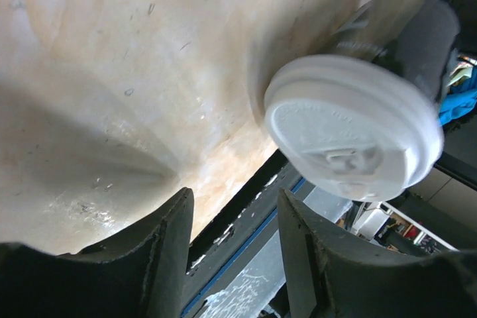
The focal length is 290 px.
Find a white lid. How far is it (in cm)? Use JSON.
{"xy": [353, 126], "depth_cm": 12.0}
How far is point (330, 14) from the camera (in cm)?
16.6
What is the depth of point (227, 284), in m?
0.330
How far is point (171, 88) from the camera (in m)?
0.115
